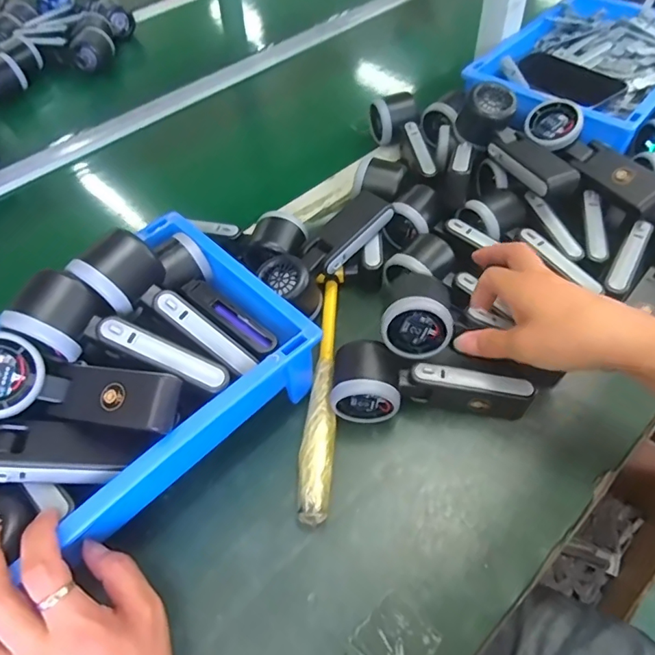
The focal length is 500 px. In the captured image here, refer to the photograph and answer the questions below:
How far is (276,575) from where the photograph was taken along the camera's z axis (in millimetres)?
374

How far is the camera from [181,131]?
1.36 metres

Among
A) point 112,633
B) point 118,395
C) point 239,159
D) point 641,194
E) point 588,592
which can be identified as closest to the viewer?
point 112,633

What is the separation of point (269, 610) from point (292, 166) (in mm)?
1290

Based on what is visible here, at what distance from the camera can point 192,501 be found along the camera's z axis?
41.3 cm

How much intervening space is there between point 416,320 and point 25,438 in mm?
300

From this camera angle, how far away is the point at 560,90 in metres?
0.67

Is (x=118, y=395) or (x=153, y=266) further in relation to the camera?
(x=153, y=266)

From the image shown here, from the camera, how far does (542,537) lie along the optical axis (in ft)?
1.23

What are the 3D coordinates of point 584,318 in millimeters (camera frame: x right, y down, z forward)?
(180, -6, 349)

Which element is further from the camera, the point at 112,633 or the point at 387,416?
the point at 387,416

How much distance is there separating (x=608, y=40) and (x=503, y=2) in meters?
0.16

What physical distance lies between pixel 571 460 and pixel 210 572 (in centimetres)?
30.1

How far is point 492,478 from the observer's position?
40.3 centimetres

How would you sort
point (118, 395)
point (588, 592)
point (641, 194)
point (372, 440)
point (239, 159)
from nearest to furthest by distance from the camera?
point (118, 395), point (372, 440), point (641, 194), point (588, 592), point (239, 159)

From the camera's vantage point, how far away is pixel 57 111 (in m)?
0.86

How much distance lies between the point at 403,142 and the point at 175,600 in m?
0.56

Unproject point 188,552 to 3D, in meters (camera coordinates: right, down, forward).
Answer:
(-0.108, 0.176, 0.389)

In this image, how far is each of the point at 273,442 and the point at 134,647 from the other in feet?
0.58

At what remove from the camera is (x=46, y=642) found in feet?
0.93

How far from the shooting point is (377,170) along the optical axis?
56.7 centimetres

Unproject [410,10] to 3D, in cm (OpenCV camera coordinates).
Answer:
(28.2, -107.2, 168.4)

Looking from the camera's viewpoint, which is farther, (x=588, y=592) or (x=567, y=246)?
(x=588, y=592)
